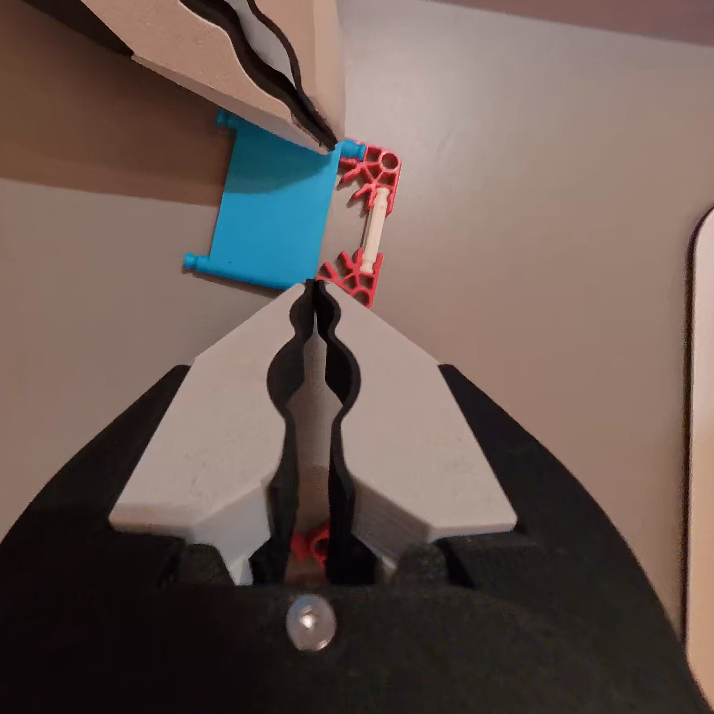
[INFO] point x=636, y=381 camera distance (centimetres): 20
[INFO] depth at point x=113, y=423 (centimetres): 8
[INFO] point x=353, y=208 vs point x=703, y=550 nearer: point x=353, y=208
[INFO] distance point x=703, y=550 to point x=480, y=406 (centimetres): 18
